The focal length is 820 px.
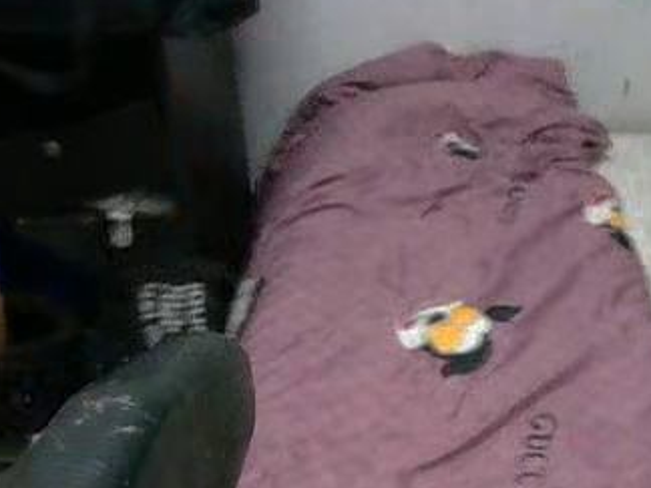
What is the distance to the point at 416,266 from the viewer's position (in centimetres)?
92.6

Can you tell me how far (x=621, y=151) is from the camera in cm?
130.3

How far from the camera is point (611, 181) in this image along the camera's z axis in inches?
46.76

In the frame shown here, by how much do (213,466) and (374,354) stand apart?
70.2cm

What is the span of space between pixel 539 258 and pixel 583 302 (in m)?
0.109

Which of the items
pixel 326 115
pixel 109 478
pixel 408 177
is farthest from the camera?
pixel 326 115

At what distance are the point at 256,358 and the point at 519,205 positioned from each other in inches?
16.68

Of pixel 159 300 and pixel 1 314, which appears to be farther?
pixel 159 300

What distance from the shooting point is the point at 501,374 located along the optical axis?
0.727 meters

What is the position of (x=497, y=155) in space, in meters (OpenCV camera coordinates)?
(0.246, -0.126, 1.161)

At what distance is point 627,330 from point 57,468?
0.764 m

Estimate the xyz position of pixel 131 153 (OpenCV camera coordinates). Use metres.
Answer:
(-0.248, -0.115, 1.138)

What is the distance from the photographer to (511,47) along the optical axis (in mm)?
1373

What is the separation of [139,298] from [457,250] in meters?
0.476

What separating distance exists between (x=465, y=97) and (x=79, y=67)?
1.796 feet

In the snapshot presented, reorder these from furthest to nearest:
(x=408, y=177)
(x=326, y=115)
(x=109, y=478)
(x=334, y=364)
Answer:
(x=326, y=115)
(x=408, y=177)
(x=334, y=364)
(x=109, y=478)

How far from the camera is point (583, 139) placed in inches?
47.69

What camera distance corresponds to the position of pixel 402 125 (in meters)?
1.222

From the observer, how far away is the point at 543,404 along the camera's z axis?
0.680 m

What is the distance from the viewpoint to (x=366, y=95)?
4.297ft

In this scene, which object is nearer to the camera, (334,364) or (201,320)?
(334,364)

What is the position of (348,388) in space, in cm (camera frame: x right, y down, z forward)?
(2.1, 13.3, 74.3)
